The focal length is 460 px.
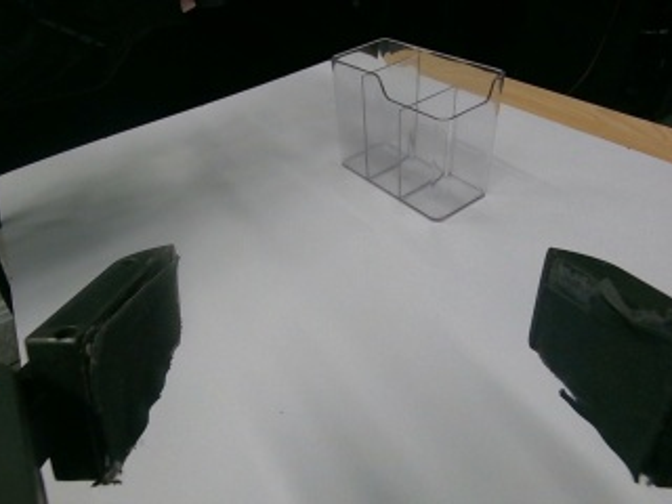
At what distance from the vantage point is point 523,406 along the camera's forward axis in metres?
0.242

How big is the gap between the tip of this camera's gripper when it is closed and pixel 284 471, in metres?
0.155

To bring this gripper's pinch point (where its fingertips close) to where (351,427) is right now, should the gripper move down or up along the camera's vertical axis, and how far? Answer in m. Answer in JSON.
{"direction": "down", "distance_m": 0.086}

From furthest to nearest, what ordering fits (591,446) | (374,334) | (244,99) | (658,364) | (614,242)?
(244,99) → (614,242) → (374,334) → (591,446) → (658,364)

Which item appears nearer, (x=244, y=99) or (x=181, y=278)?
(x=181, y=278)

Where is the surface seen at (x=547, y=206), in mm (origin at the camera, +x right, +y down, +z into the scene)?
(163, -35, 363)

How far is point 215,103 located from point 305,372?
42.4 cm

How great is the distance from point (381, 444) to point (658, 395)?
18.6cm

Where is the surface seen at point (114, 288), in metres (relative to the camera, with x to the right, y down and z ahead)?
(-0.037, 0.006, 0.073)

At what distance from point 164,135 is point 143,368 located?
49.9 centimetres

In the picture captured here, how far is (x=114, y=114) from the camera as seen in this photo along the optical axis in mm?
956

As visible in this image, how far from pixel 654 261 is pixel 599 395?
287mm

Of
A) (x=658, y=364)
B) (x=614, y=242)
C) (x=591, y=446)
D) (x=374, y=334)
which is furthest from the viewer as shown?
(x=614, y=242)

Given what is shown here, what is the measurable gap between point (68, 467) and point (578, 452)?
0.229 m

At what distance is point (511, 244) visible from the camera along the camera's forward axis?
1.097 ft

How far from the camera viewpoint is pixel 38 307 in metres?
0.327

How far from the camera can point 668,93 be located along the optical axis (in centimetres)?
142.6

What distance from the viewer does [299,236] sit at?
36.2cm

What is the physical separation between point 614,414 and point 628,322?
1.6cm

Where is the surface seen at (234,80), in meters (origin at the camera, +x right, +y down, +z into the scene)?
(-0.240, -0.403, 1.060)

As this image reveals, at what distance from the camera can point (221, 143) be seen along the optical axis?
1.614 ft

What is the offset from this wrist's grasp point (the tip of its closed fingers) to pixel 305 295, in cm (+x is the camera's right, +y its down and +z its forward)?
(-2.4, 2.3, 20.1)

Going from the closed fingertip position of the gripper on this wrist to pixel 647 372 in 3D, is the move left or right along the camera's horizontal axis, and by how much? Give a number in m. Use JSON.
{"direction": "right", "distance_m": 0.042}

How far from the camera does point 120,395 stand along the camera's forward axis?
69mm

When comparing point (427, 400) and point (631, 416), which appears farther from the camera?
point (427, 400)

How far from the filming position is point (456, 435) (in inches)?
9.18

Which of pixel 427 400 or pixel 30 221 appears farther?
pixel 30 221
